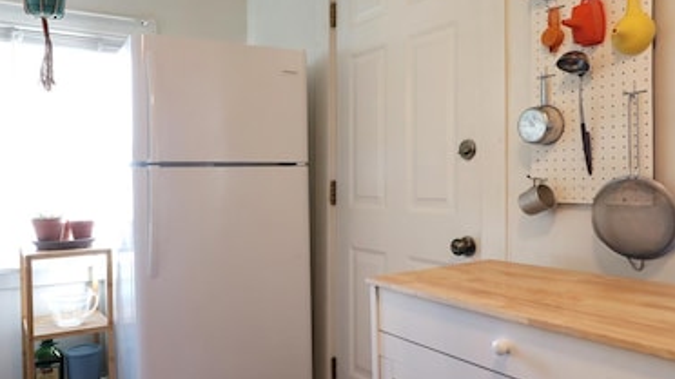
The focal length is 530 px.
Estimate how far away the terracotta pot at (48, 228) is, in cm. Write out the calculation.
Endpoints: (32, 228), (66, 228)
Real size ≈ 14.7 cm
Size in pixels = 66 - 32 = 34 px
Depth = focal length · real size / size in pixels = 530 · 14.7 / 34 = 229.1 cm
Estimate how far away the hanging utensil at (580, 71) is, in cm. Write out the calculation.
Endpoints: (559, 56), (592, 173)
Real size ≈ 31.1 cm
Size in pixels = √((592 - 559)² + (173 - 56)²) = 122 px
Depth = focal length · real size / size in pixels = 530 · 31.1 / 122 = 135.1 cm
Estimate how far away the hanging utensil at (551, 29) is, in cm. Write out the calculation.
Endpoints: (559, 7), (548, 52)
Real size ≈ 12.3 cm
Size in pixels = √((559 - 548)² + (52 - 7)²) = 46 px
Depth = focal length · real size / size in pixels = 530 · 12.3 / 46 = 141.7 cm
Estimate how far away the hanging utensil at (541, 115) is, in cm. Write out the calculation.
Endpoints: (550, 75), (518, 136)
Real size ≈ 18.6 cm
Size in pixels = √((550 - 518)² + (136 - 75)²) = 69 px
Depth = focal length · real size / size in pixels = 530 · 18.6 / 69 = 142.9 cm
